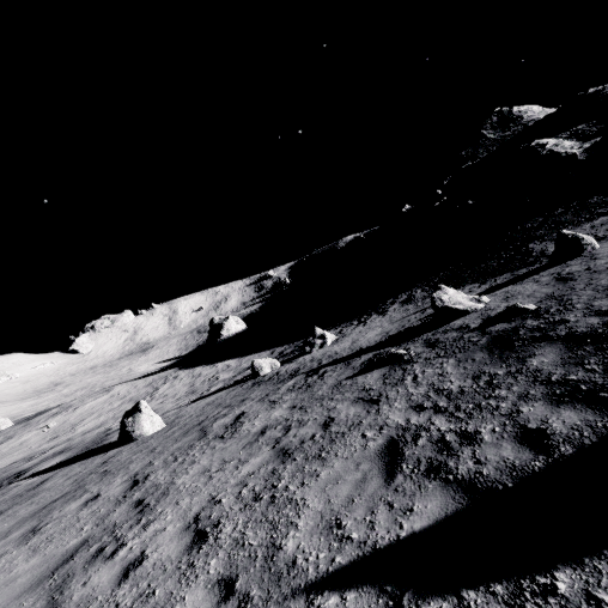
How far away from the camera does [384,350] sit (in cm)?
1225

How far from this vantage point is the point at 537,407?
5368 millimetres

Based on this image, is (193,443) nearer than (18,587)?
No

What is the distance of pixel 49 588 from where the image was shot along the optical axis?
5810 millimetres

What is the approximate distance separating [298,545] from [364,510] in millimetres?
903

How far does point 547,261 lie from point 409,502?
46.3ft

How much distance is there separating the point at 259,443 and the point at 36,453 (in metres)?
20.3

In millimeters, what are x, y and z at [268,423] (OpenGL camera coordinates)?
(-885, -3034, -9638)

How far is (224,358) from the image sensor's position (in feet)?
119

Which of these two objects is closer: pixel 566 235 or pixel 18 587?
pixel 18 587

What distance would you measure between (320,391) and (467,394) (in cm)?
462

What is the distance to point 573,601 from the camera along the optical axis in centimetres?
283

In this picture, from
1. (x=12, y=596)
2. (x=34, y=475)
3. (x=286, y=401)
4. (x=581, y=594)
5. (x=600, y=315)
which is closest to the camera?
(x=581, y=594)

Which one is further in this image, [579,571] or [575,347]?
[575,347]

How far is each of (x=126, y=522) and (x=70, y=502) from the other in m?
3.31

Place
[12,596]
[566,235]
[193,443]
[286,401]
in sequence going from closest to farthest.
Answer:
[12,596]
[193,443]
[286,401]
[566,235]

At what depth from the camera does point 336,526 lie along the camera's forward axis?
185 inches

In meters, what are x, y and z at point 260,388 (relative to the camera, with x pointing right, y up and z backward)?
(-1.65, -3.24, -14.49)

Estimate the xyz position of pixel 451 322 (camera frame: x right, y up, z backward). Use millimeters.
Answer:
(4583, -613, -11853)

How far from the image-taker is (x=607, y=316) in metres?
7.14

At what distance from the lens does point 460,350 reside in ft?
29.3

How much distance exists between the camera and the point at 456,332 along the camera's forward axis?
10532 millimetres

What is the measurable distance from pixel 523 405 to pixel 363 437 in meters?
2.57
